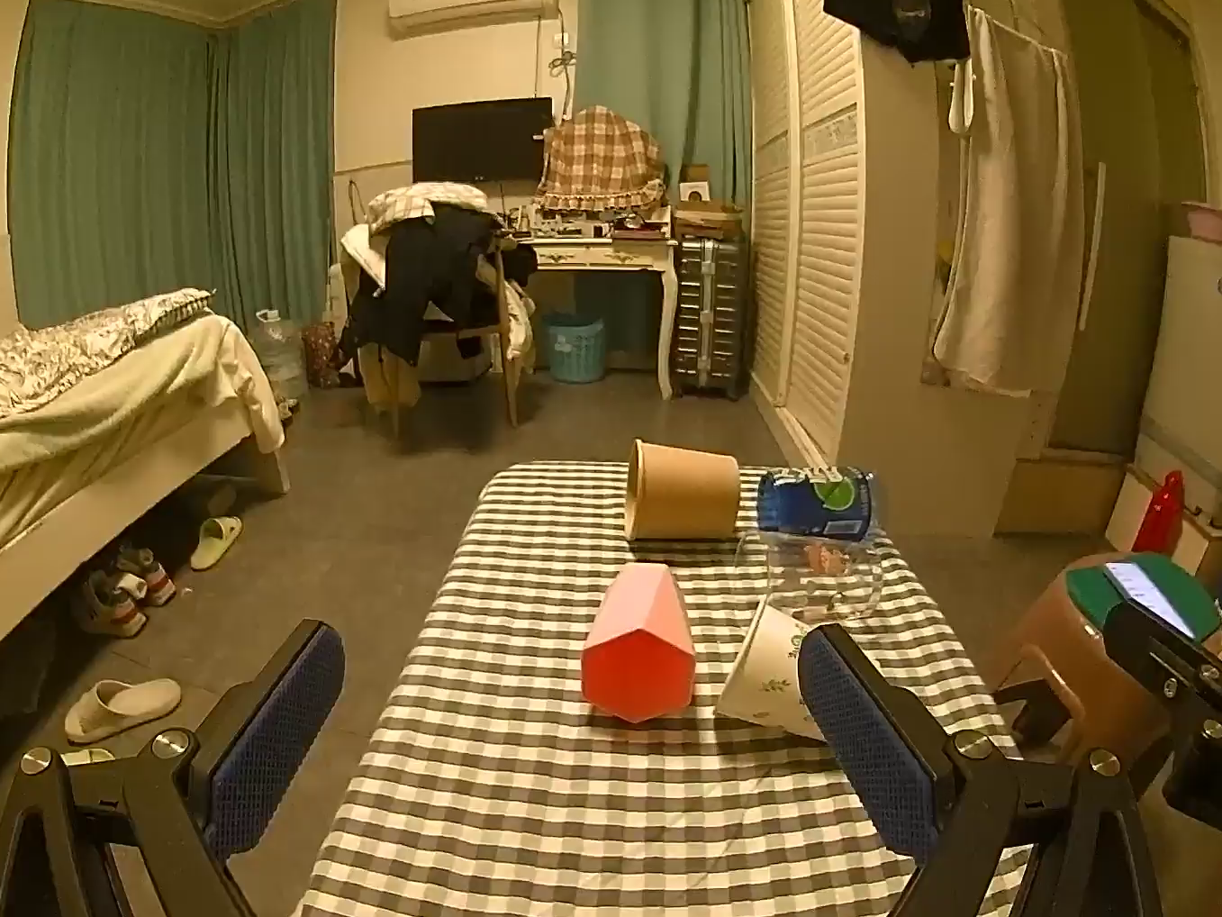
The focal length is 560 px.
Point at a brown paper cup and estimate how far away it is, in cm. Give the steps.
Pixel: (678, 492)
Edge pixels: (679, 539), (686, 449)
Size in the image = √((686 − 679)² + (539 − 449)²) = 90 px
Actual size ≈ 7.5 cm
Distance = focal length × actual size / size in the image = 560 × 7.5 / 90 = 46.7 cm
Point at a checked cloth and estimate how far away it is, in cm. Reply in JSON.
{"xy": [523, 854], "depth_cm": 21.9}
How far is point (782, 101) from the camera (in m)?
1.710
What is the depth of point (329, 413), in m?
2.354
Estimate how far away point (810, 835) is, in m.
0.214
